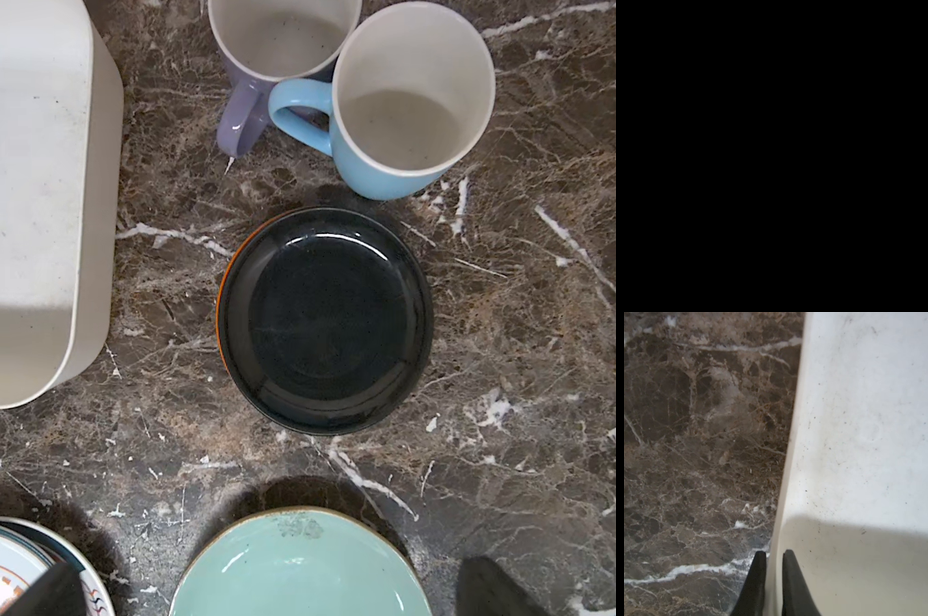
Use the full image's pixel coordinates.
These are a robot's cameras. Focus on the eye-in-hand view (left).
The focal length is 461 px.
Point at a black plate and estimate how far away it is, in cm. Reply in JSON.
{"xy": [325, 321], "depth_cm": 34.0}
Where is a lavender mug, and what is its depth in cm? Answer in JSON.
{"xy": [280, 3], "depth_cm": 31.2}
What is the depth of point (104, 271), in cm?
32.6
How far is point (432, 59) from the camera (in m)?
0.259
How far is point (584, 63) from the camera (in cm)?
33.0
